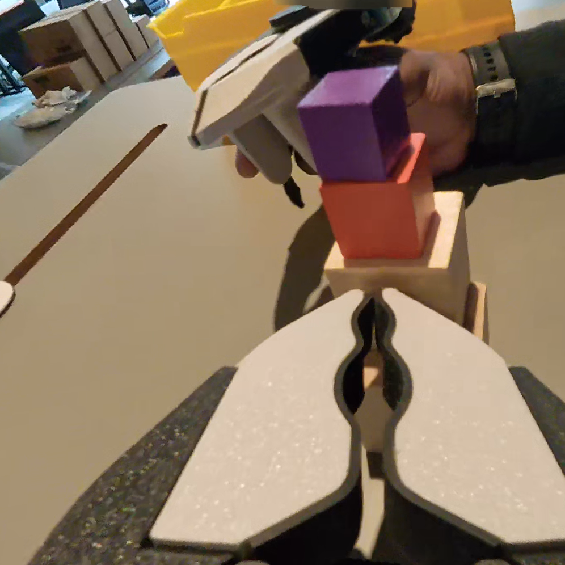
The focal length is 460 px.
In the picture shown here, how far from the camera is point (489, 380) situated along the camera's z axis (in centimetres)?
8.5

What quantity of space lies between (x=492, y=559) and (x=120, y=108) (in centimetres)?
71.0

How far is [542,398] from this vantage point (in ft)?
0.260

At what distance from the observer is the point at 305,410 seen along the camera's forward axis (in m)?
0.085

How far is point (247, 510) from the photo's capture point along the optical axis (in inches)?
2.63

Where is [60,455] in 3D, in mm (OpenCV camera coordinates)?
(-109, 91, 252)

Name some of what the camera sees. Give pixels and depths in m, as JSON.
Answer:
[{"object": "plain wooden cube", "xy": [447, 256], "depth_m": 0.125}, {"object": "red cube", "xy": [379, 220], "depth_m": 0.126}, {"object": "larger wooden base cube", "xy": [478, 317], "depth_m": 0.148}, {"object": "purple cube", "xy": [353, 126], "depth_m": 0.112}]

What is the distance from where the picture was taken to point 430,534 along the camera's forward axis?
62 millimetres

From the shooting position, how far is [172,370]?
26.9 centimetres

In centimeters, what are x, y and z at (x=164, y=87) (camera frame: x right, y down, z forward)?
(-14.4, -25.1, 69.1)

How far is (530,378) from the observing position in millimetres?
85

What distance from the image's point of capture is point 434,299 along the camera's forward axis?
0.431 feet
